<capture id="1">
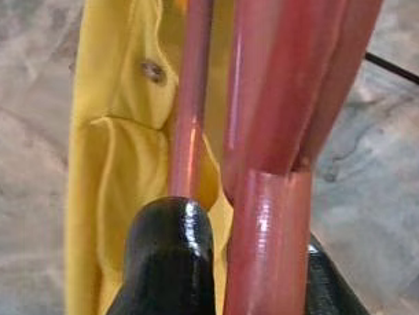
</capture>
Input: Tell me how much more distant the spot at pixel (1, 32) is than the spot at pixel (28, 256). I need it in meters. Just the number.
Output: 0.288
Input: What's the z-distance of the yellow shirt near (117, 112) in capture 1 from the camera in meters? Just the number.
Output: 0.179
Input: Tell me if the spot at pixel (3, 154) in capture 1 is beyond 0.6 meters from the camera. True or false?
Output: true
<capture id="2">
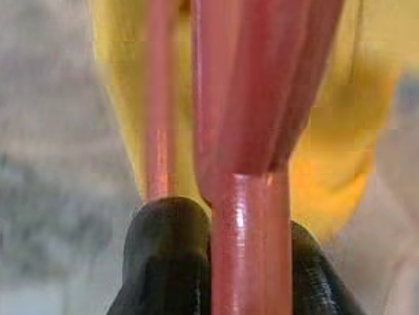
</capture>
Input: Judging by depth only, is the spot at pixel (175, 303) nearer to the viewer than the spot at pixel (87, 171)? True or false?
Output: true
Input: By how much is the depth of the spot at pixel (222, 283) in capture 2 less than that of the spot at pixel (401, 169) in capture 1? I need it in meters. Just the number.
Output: 1.073
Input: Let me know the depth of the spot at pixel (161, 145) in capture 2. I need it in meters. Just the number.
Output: 0.117
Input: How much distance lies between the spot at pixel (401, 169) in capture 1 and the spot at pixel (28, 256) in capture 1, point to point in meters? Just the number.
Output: 0.739
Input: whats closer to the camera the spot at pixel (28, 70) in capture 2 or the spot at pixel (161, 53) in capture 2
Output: spot at pixel (161, 53) in capture 2
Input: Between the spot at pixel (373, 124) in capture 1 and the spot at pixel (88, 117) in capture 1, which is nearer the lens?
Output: spot at pixel (88, 117) in capture 1
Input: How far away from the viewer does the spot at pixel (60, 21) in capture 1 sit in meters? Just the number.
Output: 1.174
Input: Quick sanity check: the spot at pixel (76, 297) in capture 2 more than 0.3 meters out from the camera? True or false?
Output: true
